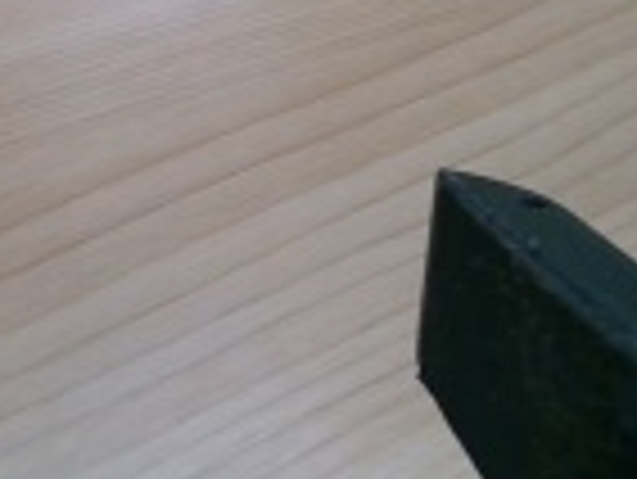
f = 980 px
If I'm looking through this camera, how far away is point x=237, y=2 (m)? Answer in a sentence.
The depth is 0.251 m.
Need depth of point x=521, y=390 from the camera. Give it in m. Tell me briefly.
Looks like 0.091 m.
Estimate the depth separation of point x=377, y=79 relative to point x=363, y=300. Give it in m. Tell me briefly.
Looks like 0.039 m.
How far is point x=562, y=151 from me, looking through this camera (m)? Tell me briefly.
Close to 0.249 m.
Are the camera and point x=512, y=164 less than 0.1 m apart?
No
